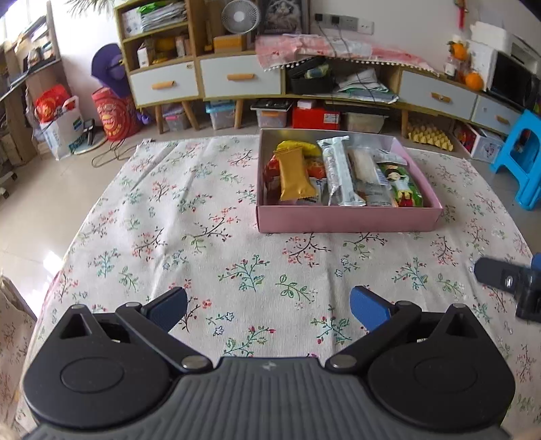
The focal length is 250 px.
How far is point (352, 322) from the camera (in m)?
0.235
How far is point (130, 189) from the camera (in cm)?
39.3
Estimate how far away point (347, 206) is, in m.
0.280
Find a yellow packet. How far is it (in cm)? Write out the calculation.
Pixel: (310, 150)
Opposite edges: (279, 144), (321, 152)
Span in the image = √((321 − 279)² + (152 − 144)²) = 43 px
Physical span ≈ 6.2 cm
Distance = focal length × physical span ÷ span in the image = 250 × 6.2 ÷ 43 = 36.0 cm
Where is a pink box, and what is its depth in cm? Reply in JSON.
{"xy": [280, 219], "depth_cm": 29.4}
